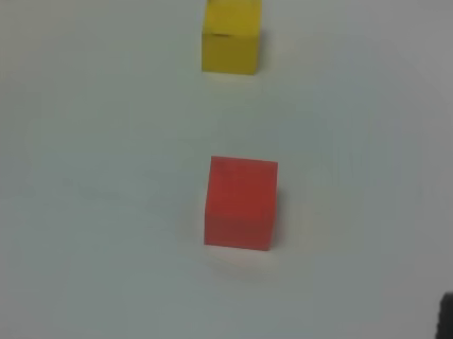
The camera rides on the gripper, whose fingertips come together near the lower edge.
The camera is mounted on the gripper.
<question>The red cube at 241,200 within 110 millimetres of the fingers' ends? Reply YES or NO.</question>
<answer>NO.</answer>
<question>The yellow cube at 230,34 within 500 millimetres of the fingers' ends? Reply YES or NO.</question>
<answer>YES.</answer>
